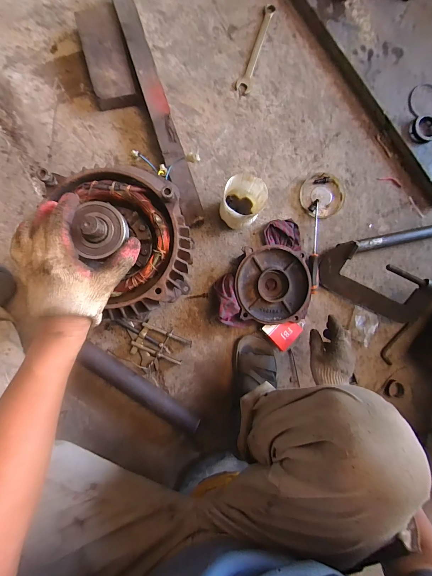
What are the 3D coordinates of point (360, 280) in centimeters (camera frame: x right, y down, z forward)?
(38.1, -2.0, 70.3)

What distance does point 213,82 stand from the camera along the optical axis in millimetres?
699

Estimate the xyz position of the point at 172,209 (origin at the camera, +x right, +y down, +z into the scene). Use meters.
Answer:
(-0.060, -0.109, 0.369)

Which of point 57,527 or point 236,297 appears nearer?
point 57,527

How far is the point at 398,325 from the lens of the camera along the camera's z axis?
692 millimetres

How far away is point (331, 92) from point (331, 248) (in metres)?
0.42

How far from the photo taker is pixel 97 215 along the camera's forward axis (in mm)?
320

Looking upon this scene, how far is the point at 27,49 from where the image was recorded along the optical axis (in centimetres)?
66.0

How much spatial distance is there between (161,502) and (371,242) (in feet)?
2.34

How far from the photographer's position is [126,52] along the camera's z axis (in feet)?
2.08

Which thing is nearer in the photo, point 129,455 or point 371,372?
point 129,455

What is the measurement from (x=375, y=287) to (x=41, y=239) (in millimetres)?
750

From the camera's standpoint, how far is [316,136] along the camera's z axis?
0.71 metres

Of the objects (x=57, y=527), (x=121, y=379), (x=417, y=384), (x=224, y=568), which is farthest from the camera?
(x=417, y=384)

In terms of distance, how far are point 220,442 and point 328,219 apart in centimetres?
63.3

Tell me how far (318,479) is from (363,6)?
107.4 cm

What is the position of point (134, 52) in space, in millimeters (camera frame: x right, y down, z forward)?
(-192, -560, 634)

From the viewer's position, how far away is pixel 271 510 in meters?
0.33

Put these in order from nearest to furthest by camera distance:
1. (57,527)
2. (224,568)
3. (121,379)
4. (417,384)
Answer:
(224,568), (57,527), (121,379), (417,384)

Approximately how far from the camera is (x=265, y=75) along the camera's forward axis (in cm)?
70.6

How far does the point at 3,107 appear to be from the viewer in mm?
645

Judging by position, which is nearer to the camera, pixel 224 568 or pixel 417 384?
pixel 224 568

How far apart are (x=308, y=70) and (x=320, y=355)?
0.74 m
